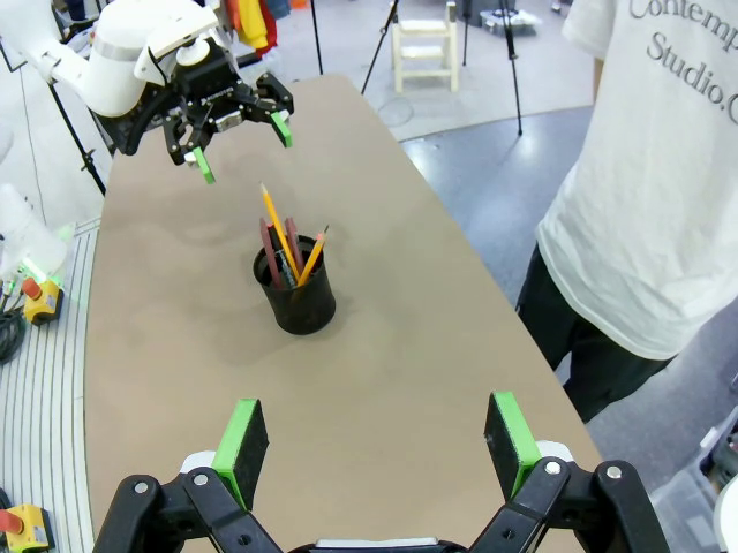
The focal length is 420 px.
<question>Measure the holder near 298,297 to the spot at pixel 705,388, straight line. Not visible? Then just say "NOT_FOUND".</question>
<answer>roughly 172.7 cm</answer>
<question>How far is the spot at pixel 401,218 from me, looking through this camera?</question>
<answer>roughly 63.6 cm</answer>
